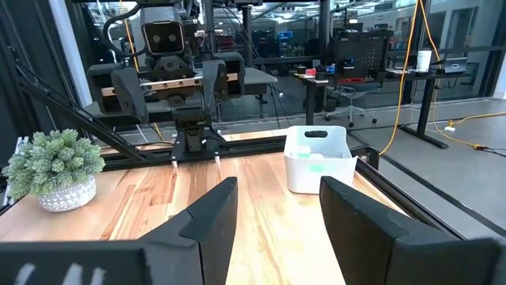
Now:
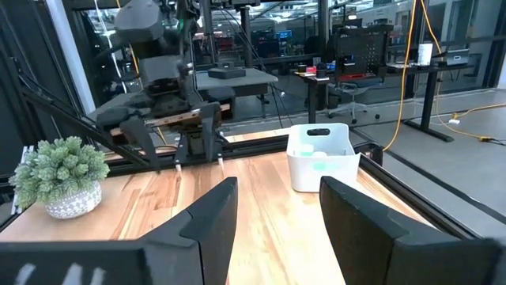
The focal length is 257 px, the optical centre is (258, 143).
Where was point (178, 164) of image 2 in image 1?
[174, 160]
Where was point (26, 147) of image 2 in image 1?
[21, 138]
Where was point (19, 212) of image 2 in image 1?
[11, 203]
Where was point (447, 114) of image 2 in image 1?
[443, 121]
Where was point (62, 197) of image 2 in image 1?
[55, 190]
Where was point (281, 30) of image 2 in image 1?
[282, 31]
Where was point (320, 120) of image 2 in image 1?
[318, 122]
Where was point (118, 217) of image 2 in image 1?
[113, 212]
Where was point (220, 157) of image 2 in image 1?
[216, 156]
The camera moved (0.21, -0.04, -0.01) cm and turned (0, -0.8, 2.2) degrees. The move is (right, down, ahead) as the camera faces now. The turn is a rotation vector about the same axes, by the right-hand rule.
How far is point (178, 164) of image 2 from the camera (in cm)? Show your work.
Same point in image 1: (174, 160)
Lens distortion: small
Without the rotation = (174, 160) rotated by (0, 0.8, -2.2) degrees = (179, 163)
Disparity in x = 179 − 178 = 1 px, too small to triangulate
Depth by eye ≈ 63.9 cm
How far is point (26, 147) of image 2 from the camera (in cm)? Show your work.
Same point in image 1: (21, 138)
Lens distortion: small
Without the rotation = (21, 138) rotated by (0, 0.8, -2.2) degrees = (28, 147)
Disparity in x = 28 − 26 = 2 px, too small to triangulate
Depth by eye ≈ 57.6 cm
